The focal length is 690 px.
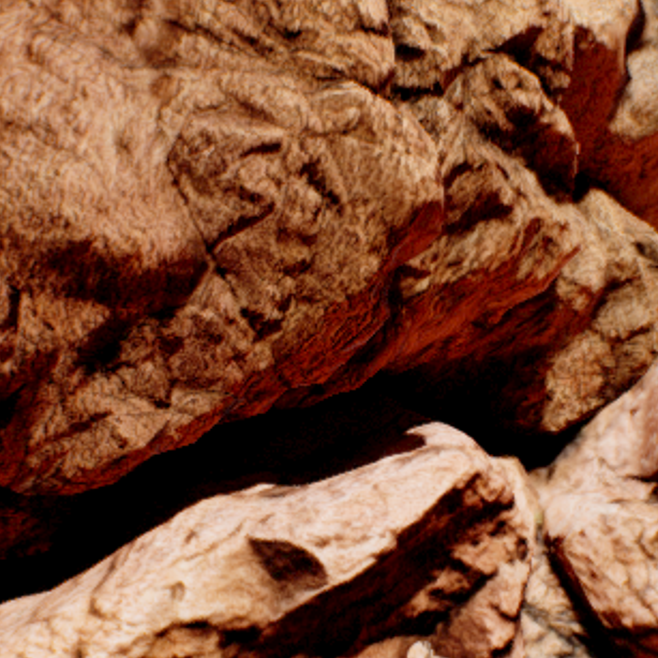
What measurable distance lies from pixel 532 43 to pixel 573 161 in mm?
2283

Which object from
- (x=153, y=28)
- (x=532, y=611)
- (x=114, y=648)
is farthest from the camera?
(x=532, y=611)

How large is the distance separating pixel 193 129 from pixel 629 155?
1086 centimetres

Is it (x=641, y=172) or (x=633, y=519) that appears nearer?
(x=633, y=519)

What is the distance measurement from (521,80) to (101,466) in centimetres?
947

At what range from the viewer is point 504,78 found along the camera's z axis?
12.1 m

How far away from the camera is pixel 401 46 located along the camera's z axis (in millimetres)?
11280

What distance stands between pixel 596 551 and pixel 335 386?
630cm

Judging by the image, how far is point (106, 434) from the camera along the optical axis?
1015 centimetres

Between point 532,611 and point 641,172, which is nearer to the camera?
point 532,611

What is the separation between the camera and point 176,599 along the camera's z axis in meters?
9.80

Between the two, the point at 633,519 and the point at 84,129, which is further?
the point at 633,519

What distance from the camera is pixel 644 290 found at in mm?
15786

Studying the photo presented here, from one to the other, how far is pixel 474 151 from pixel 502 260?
2.04m

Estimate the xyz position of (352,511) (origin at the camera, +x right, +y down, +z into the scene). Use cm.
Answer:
(40, 293, 1069)

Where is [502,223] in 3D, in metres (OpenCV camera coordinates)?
(3.20, -1.86, 12.53)

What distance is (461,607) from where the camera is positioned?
13.1m

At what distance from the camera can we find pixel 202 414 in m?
10.7

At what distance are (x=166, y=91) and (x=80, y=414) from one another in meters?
4.68

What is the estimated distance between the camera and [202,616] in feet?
32.6

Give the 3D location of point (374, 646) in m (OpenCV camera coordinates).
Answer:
(0.84, 5.81, 11.98)

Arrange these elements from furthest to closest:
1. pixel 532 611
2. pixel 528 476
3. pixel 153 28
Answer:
pixel 528 476 → pixel 532 611 → pixel 153 28

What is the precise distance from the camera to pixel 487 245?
40.8ft
